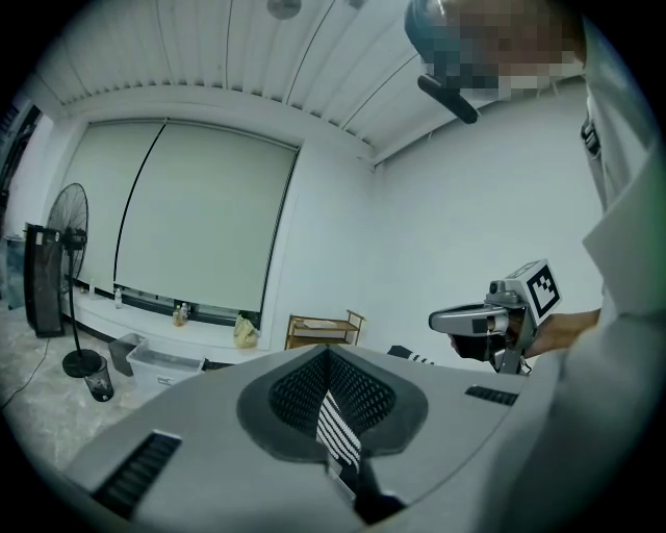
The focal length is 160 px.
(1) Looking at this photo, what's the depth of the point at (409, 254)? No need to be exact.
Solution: Approximately 1.3 metres
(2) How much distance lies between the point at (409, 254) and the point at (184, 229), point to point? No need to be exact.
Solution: Approximately 2.2 metres
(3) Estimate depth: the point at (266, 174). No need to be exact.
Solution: Approximately 1.5 metres
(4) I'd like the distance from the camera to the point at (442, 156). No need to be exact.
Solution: Approximately 1.1 metres
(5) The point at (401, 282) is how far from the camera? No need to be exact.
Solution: Approximately 1.4 metres
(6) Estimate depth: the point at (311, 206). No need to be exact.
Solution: Approximately 1.6 metres
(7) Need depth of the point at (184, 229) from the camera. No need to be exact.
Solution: Approximately 1.2 metres
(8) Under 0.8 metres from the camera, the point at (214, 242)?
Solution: No
